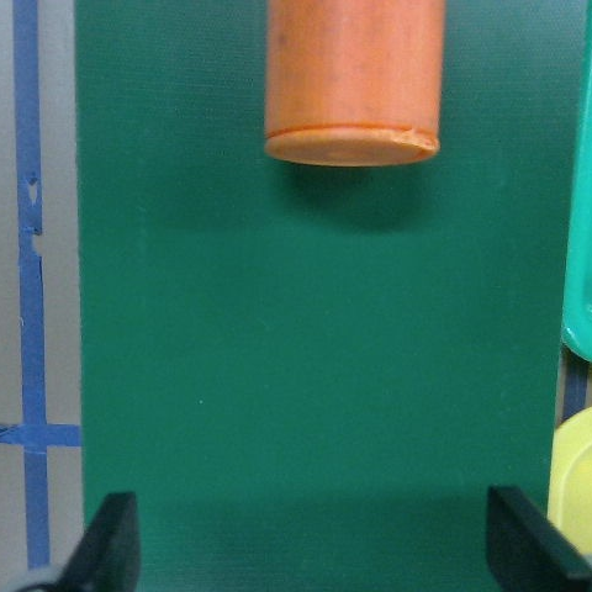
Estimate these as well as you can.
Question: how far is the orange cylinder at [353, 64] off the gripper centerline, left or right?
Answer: right 0.8 centimeters

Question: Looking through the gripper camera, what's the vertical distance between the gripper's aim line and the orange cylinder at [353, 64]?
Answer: up 11.3 centimeters

